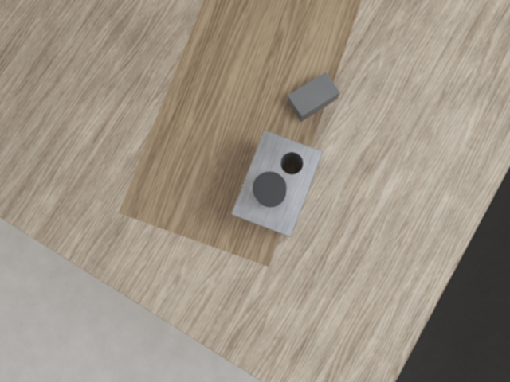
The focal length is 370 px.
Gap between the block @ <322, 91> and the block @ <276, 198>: 4.9 cm
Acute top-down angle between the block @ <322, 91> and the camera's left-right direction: 32 degrees
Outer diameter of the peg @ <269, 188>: 3.7 cm
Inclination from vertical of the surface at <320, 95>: 90 degrees
